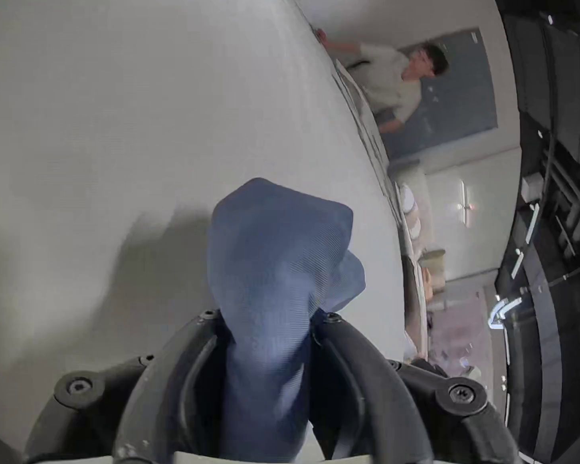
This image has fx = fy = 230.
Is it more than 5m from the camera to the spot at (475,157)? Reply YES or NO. NO
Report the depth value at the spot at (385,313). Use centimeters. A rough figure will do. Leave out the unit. 65
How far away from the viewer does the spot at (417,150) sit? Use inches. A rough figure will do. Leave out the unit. 110
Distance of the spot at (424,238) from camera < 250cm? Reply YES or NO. NO
